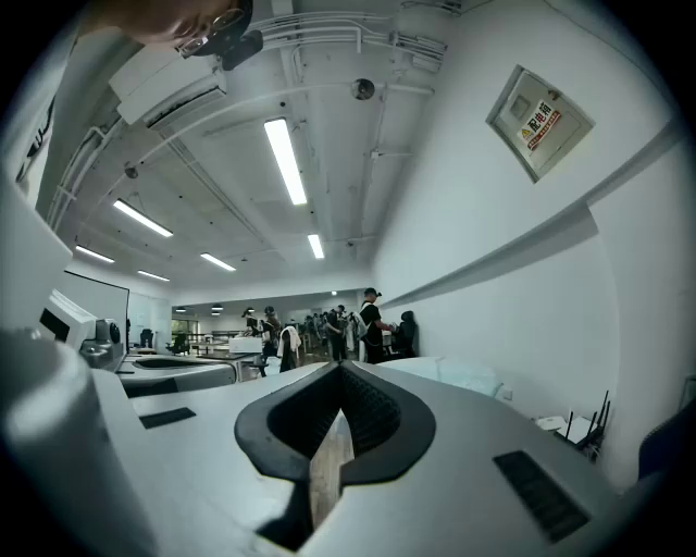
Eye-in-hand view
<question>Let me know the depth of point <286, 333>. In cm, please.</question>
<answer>204.5 cm or so.</answer>
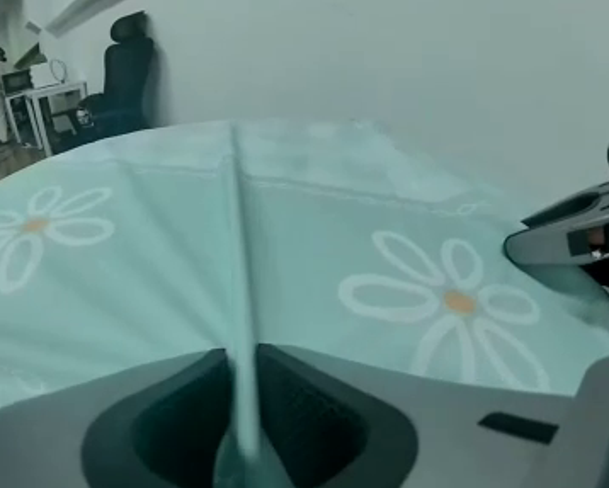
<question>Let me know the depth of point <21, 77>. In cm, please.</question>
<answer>128.9 cm or so.</answer>
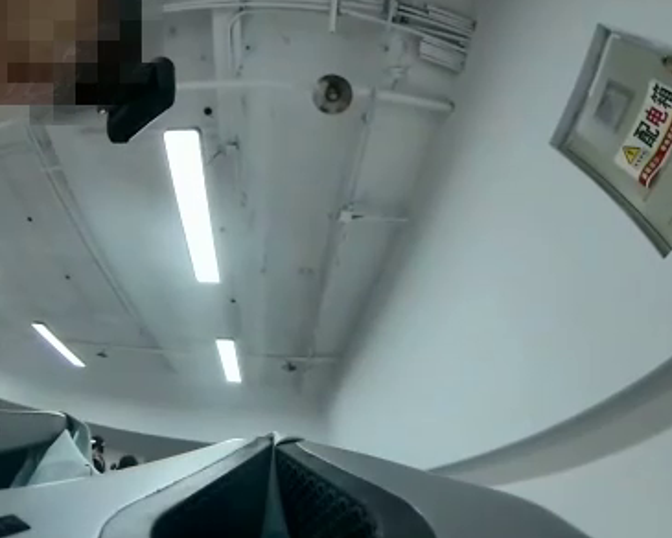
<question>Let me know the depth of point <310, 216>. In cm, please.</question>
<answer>231.1 cm or so.</answer>
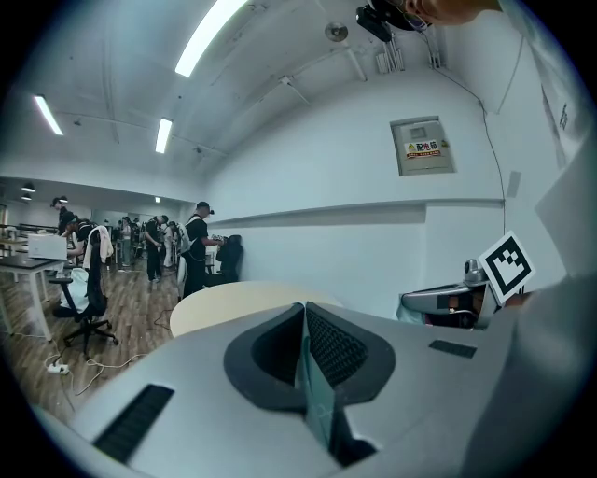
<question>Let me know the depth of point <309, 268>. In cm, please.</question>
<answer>151.1 cm or so.</answer>
